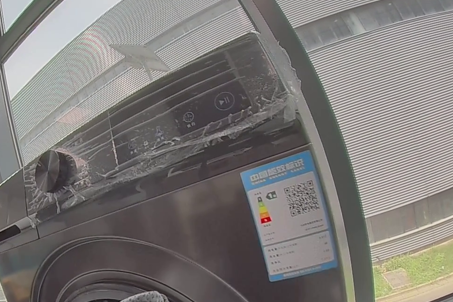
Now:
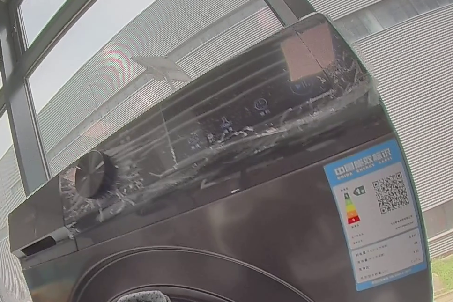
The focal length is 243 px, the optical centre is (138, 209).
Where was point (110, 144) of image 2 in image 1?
[67, 144]
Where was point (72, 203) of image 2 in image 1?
[33, 196]
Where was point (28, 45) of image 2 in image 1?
[5, 30]
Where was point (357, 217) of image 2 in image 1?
[268, 218]
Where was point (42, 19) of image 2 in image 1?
[20, 4]
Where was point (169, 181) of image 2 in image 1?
[112, 181]
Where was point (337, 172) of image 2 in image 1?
[252, 178]
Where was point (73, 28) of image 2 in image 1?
[50, 15]
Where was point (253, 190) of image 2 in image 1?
[181, 191]
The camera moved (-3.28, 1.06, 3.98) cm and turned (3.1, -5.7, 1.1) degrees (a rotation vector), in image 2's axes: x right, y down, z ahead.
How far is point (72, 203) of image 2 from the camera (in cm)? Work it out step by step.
Same point in image 1: (33, 196)
Lens distortion: too large to triangulate
Depth ≈ 33.2 cm
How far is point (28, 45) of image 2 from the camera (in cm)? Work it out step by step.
Same point in image 1: (5, 30)
Lens distortion: too large to triangulate
Depth ≈ 148.3 cm
